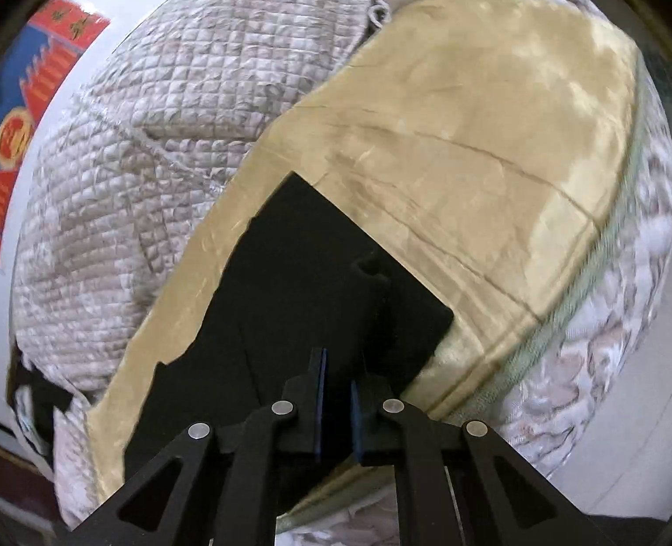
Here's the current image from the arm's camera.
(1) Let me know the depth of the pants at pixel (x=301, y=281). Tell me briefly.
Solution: 18.2 centimetres.
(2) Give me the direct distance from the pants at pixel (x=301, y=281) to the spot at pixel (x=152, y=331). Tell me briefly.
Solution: Estimated: 40.6 centimetres.
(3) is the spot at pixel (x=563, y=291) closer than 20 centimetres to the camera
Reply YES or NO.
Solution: YES
